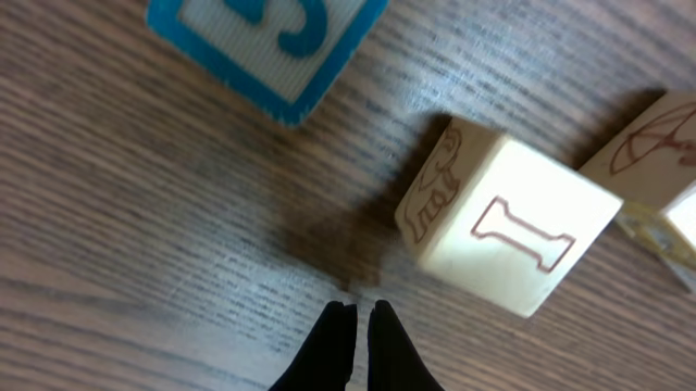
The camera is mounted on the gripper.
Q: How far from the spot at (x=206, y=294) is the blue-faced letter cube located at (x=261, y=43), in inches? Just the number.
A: 3.1
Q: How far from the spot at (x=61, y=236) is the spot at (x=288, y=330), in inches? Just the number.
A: 2.8
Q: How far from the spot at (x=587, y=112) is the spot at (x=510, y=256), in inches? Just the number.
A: 1.9
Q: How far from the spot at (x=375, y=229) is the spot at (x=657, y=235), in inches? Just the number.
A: 2.6
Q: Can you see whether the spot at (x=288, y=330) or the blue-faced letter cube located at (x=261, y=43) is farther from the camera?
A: spot at (x=288, y=330)
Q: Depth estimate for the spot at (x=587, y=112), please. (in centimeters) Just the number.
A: 9.0
